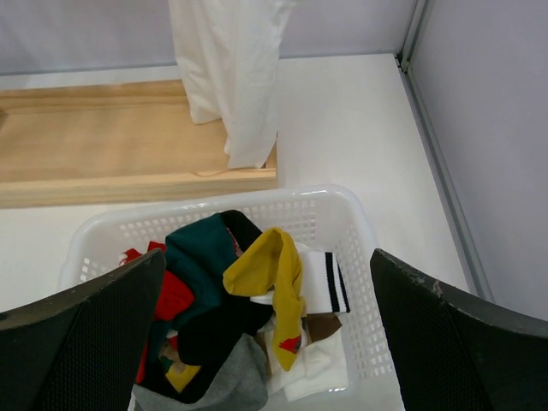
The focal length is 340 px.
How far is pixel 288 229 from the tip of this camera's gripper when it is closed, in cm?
30.1

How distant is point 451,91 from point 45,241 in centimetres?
68.9

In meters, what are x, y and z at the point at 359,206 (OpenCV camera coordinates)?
(0.100, -0.002, 0.392)

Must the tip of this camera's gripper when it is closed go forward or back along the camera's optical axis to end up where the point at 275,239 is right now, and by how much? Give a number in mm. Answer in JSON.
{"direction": "forward", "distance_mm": 195}

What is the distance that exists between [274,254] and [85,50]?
0.68 meters

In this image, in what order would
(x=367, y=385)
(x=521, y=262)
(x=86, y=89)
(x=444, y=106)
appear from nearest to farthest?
(x=367, y=385) → (x=521, y=262) → (x=444, y=106) → (x=86, y=89)

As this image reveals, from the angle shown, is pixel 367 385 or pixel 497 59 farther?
pixel 497 59

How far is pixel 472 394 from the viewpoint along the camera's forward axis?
0.245ft

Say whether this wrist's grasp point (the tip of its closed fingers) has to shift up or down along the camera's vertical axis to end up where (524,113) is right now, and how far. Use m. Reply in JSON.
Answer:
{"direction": "up", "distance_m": 0.131}

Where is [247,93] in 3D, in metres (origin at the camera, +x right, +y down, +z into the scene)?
(-0.029, -0.124, 0.362)

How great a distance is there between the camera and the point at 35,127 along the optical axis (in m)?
0.64

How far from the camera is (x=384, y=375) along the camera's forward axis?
33.6 centimetres

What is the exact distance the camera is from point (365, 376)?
0.37m

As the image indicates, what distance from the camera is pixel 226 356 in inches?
13.73

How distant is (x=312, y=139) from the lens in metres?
0.59

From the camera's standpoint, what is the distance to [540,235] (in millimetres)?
369

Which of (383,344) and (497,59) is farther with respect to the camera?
(497,59)

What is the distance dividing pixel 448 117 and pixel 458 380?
571mm

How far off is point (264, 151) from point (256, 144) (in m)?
0.03

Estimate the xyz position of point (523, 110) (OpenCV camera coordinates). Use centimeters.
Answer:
(29.2, -11.4, 38.8)

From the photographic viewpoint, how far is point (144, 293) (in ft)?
0.41

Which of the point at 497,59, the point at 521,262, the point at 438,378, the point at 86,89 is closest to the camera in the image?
the point at 438,378

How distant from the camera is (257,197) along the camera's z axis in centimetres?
40.6

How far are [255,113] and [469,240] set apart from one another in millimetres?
353

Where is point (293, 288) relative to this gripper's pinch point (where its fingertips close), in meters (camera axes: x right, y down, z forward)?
(0.022, 0.055, 0.166)

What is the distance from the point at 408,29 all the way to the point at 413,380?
0.76m
